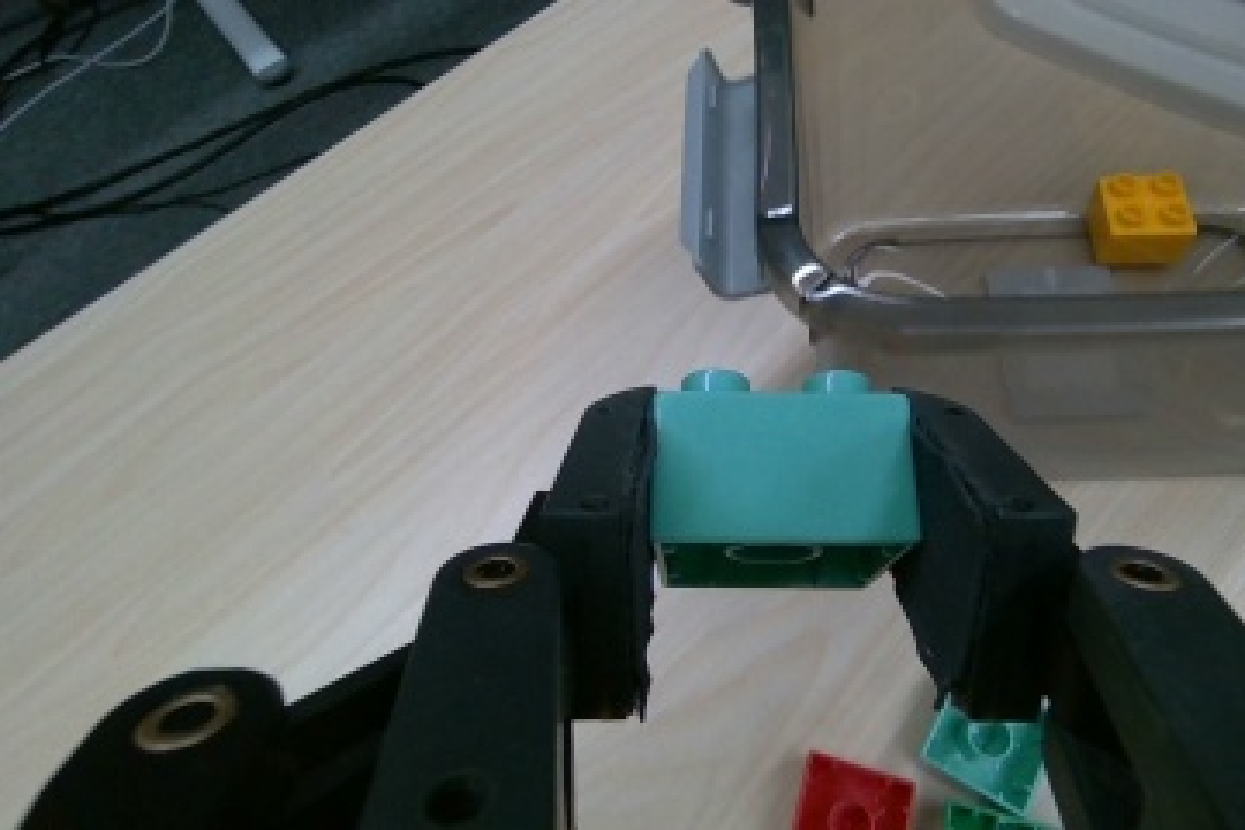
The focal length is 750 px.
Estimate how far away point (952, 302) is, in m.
0.164
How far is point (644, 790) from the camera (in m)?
0.243
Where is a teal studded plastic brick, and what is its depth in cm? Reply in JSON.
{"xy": [783, 510], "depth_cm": 9.2}
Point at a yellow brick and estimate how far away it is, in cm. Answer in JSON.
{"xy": [1139, 216], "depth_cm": 29.9}
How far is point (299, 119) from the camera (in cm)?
138.3
